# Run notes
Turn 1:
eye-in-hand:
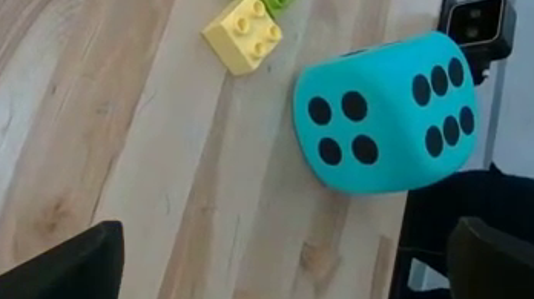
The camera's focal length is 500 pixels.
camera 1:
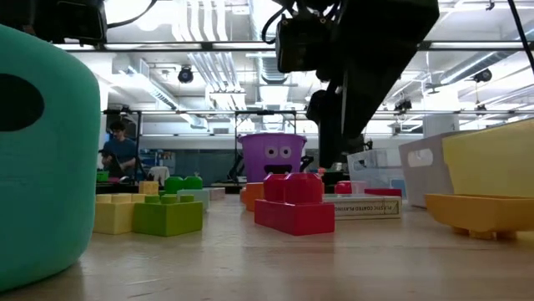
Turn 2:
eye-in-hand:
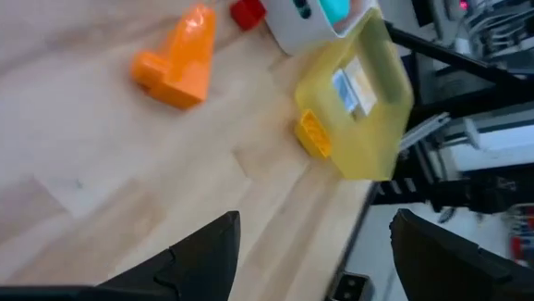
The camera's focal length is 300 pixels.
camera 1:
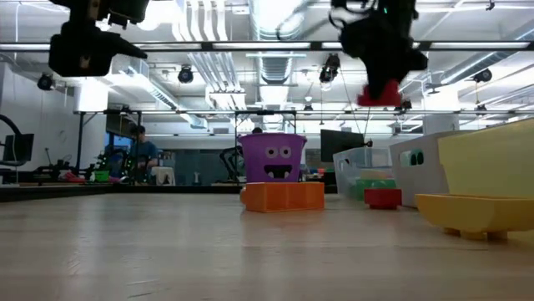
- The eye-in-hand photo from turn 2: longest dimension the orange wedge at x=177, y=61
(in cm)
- about 7.8 centimetres
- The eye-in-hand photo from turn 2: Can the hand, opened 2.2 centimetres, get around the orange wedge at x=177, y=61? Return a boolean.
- false
